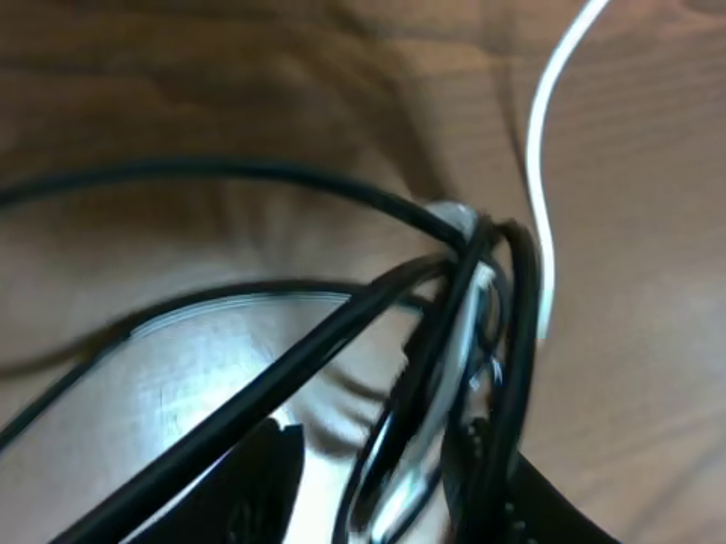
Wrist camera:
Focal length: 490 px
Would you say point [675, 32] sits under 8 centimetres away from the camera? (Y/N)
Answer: N
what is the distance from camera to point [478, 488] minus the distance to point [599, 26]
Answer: That's about -8.7 centimetres.
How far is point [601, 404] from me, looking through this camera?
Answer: 20.2 centimetres, roughly.
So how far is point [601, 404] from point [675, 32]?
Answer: Somewhere around 14.5 centimetres.
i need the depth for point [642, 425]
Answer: Approximately 21.3 centimetres.
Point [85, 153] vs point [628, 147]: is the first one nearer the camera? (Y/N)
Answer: Y
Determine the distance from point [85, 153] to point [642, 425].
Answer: My estimate is 23.4 centimetres.
